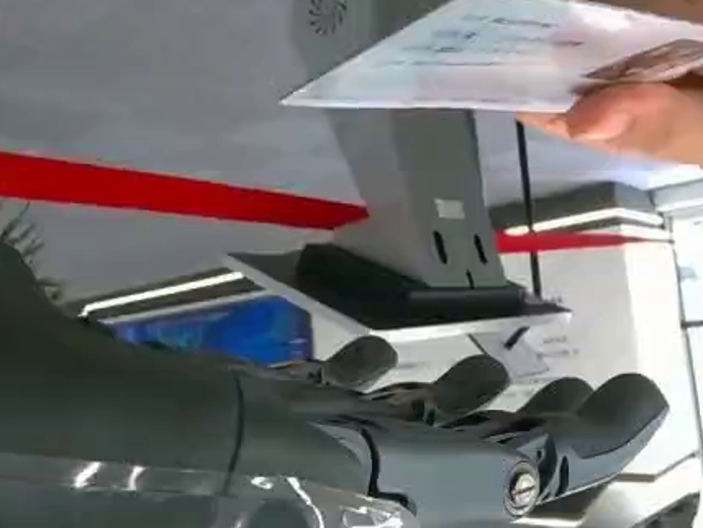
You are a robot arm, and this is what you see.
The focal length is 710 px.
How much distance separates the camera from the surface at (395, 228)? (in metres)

1.040 metres

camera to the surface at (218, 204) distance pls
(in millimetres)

1081 millimetres

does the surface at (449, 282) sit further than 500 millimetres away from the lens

yes

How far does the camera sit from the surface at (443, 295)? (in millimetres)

997 millimetres

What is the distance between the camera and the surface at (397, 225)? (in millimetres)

1037 millimetres

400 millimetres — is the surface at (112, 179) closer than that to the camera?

no

